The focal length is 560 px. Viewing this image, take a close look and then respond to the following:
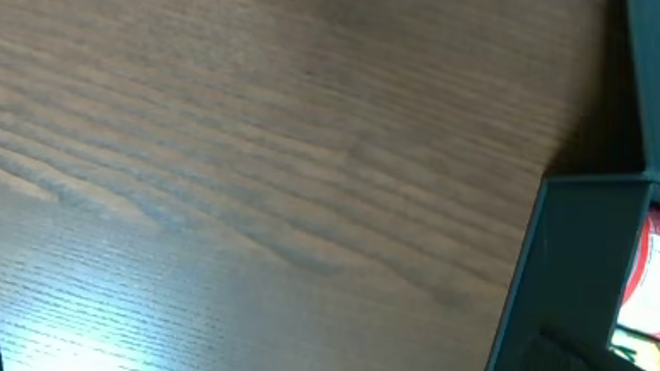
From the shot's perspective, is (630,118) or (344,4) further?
(630,118)

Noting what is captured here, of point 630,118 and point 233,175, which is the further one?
point 630,118

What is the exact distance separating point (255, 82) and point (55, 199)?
130 millimetres

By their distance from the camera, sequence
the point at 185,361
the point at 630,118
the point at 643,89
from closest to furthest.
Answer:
the point at 643,89 → the point at 185,361 → the point at 630,118

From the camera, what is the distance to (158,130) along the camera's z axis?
30.4cm

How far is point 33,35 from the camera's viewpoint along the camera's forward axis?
29.0 centimetres

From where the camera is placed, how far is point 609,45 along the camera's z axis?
35.0cm

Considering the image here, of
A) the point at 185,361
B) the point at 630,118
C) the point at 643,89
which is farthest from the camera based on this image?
the point at 630,118

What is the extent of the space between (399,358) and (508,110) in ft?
0.51

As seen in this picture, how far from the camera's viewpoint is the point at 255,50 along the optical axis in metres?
0.31

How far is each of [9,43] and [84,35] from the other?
4.3cm

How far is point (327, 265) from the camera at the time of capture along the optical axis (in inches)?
12.66

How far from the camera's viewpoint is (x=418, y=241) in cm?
33.1

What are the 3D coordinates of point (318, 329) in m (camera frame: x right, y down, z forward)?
(-0.008, 0.081, 0.321)

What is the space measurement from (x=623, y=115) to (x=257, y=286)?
23.8 centimetres

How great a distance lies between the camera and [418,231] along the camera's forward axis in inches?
13.01

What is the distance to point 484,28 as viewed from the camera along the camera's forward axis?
0.34m

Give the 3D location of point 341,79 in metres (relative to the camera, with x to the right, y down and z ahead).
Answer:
(0.005, -0.061, 0.322)

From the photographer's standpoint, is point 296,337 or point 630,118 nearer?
point 296,337

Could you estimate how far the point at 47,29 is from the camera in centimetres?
29.1

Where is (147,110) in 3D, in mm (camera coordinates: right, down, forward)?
(-103, -42, 302)

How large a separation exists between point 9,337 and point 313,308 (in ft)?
0.56

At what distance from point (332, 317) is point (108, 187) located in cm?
14.6
